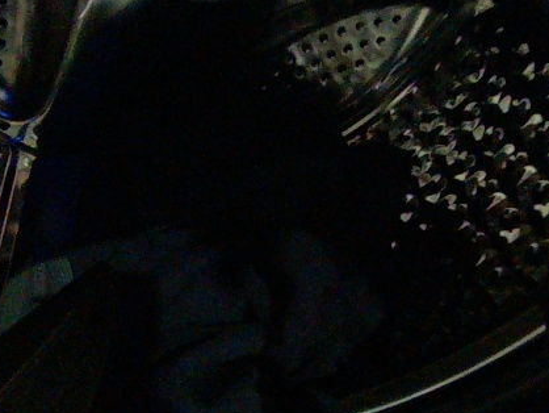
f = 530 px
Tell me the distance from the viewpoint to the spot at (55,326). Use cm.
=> I'd estimate 8.0 centimeters.
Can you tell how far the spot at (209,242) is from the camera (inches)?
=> I'd estimate 13.6 inches.
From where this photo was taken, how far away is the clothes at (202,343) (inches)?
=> The clothes at (202,343) sits about 10.4 inches away.
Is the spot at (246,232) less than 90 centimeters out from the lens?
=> Yes
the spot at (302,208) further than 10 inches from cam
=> Yes
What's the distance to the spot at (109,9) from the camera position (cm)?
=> 38.8 centimeters or so.
